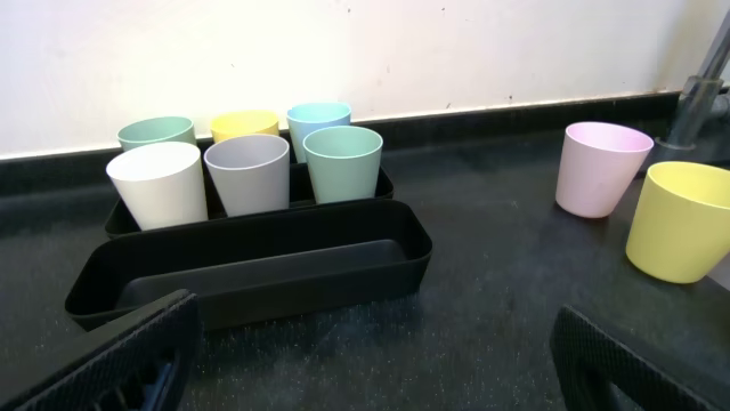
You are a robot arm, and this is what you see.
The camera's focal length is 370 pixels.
Query: how far away is point (x=220, y=206) from the camera in this shot
(Unit: cm) Roughly is fine.
Result: 40 centimetres from the camera.
Query: Let me know the depth of the yellow cup @ (x=683, y=220). (Unit: cm) Roughly is fine.
Result: 29 centimetres, roughly.
Query: Check which of the light wall @ (x=343, y=47) and the pink cup @ (x=603, y=167) is farther from the camera.
Result: Farther: the light wall
Query: camera to the black tray @ (x=264, y=265) distance pls
(Unit: cm) Roughly is fine.
Result: That's 34 centimetres.
